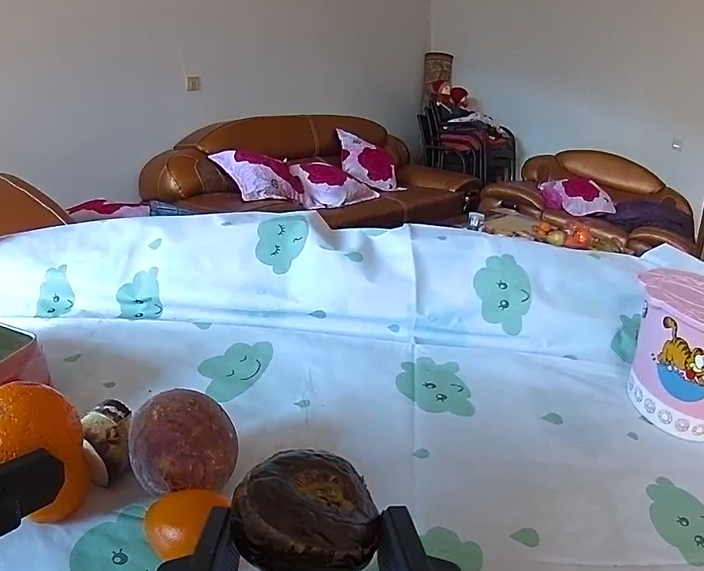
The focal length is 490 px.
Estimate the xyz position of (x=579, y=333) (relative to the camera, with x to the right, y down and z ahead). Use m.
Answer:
(0.173, 0.029, 0.338)

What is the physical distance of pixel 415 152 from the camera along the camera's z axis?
4.11 metres

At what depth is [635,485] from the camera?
0.21 metres

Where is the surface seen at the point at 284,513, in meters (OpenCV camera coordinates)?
(-0.014, 0.049, 0.095)

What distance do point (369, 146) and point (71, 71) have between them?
187.3cm

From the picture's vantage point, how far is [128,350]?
31.4 centimetres

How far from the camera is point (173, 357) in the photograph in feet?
1.01

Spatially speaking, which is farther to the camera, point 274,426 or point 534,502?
point 274,426

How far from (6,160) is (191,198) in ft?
3.13

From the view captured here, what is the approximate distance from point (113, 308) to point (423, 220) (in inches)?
102.87

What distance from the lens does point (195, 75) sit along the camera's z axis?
2536 mm

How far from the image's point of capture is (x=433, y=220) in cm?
295.7

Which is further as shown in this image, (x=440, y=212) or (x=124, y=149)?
(x=440, y=212)

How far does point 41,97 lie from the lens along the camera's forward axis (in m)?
1.88

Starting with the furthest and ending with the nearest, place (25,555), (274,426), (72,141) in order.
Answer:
(72,141) > (274,426) > (25,555)

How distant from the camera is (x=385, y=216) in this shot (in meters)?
2.57

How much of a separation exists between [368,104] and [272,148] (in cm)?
132.2
